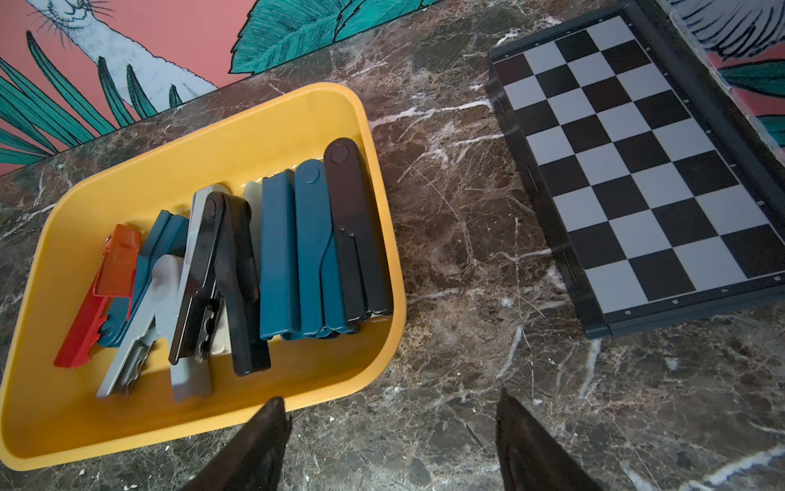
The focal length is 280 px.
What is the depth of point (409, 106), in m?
0.315
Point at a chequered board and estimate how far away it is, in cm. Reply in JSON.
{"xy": [671, 232], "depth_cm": 18.5}
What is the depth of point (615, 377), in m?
0.199
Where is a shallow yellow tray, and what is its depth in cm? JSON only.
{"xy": [94, 422], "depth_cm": 25.9}
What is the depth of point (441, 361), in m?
0.229
